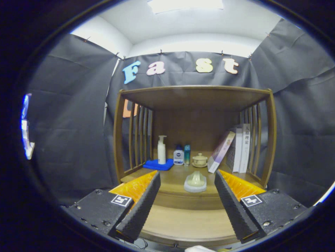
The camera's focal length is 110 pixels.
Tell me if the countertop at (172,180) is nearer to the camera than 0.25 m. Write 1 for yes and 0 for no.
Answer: 0
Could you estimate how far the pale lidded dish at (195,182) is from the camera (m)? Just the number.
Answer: 0.29
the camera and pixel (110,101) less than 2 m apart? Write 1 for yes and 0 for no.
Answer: 1
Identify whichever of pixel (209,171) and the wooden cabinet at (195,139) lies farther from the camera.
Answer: wooden cabinet at (195,139)
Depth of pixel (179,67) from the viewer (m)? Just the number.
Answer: 1.04
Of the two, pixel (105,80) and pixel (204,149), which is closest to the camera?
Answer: pixel (204,149)
